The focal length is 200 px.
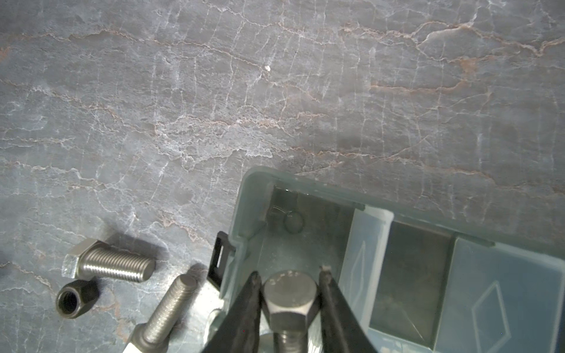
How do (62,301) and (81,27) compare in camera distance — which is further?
(81,27)

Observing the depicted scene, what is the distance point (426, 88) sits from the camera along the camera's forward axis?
138 mm

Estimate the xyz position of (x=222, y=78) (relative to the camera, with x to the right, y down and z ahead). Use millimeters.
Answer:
(-50, -67, 153)

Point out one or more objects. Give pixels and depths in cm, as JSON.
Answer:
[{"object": "screw", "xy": [290, 301], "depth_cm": 7.4}]

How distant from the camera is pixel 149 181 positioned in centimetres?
15.3

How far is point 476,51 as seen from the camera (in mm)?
136

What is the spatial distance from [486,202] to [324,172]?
4.10 inches

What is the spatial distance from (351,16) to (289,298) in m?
0.174

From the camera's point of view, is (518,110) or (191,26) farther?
(191,26)

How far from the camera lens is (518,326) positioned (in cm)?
12.0

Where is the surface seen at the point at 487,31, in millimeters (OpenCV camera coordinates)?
(138, -90, 137)

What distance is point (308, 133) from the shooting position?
143 millimetres

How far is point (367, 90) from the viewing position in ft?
0.464

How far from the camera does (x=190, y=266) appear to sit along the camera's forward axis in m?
0.145

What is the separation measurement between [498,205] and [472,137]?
4.3 centimetres

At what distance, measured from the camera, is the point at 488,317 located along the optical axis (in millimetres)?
121

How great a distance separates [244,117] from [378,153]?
0.099 metres

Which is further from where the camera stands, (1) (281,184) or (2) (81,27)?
(2) (81,27)
